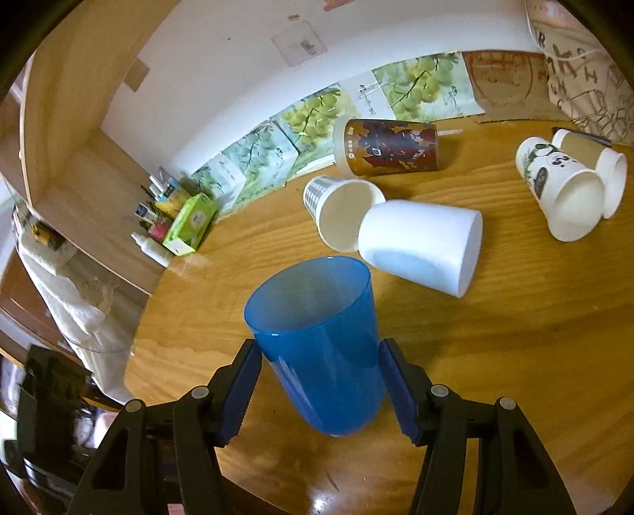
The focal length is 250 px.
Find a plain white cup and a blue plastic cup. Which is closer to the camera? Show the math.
Plain white cup: at (423, 244), depth ≈ 14.7 cm
Blue plastic cup: at (311, 319), depth ≈ 9.3 cm
Comparison: 9.3 < 14.7
Answer: blue plastic cup
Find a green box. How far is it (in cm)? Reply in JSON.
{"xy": [186, 233], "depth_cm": 44.5}
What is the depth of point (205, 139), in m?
0.43
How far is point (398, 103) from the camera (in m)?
0.31
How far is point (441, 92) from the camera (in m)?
0.27
